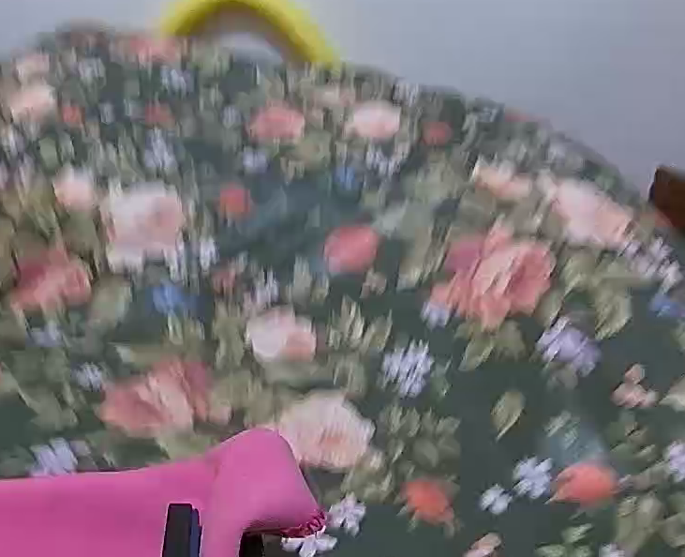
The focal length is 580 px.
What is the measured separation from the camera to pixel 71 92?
42.8 centimetres

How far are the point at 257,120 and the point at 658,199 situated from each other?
1.629 feet

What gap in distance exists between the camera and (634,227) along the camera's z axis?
1.042 ft

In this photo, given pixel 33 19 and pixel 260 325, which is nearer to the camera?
pixel 260 325

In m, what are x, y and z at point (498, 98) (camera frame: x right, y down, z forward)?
(0.358, -0.400, 1.215)

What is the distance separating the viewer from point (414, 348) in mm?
273

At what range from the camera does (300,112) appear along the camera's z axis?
450mm

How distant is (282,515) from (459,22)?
3.951ft

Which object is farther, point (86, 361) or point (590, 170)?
point (590, 170)

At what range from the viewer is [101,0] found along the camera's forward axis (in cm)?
110.5

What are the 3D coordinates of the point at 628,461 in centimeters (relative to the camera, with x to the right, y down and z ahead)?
(12.1, 6.7, 20.8)

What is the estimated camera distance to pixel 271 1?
1099mm

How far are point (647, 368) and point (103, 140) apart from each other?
374 mm

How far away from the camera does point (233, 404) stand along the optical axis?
237 mm

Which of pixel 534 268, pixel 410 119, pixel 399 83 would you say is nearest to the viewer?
pixel 534 268

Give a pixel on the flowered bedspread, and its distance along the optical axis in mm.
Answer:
(409,324), 285 mm

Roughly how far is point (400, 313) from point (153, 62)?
0.34 meters

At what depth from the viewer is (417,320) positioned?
0.29 metres
